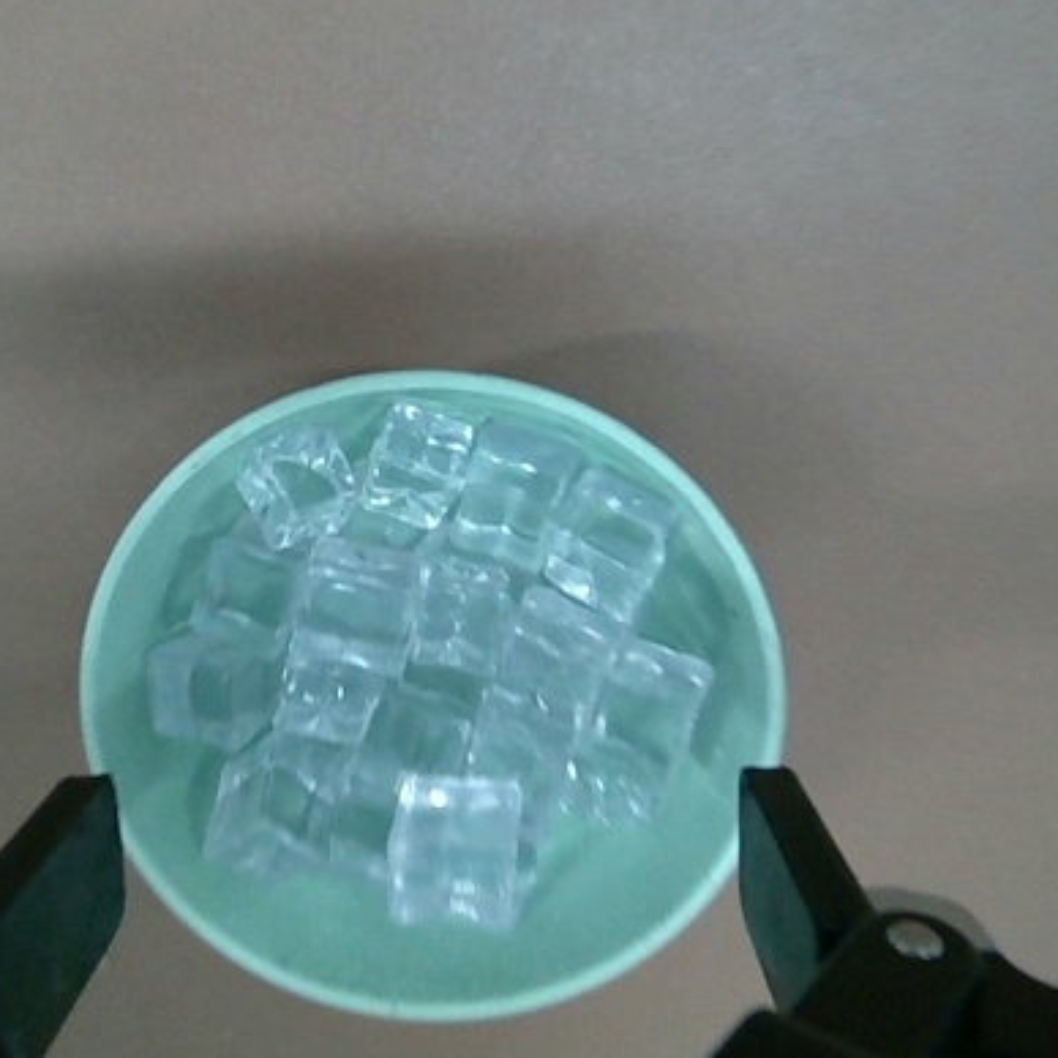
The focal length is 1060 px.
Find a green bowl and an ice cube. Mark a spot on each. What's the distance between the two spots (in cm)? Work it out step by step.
Green bowl: at (617, 893), depth: about 22.1 cm
Ice cube: at (295, 484), depth: about 21.6 cm
Offset across the image: about 10.9 cm
Depth offset = 22.1 - 21.6 = 0.5 cm
Straight-line distance = sqrt(offset across the image^2 + depth offset^2) = sqrt(10.9^2 + 0.5^2) = 10.9 cm
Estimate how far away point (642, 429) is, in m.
0.248
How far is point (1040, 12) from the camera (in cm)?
22.8
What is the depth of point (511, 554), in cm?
22.1
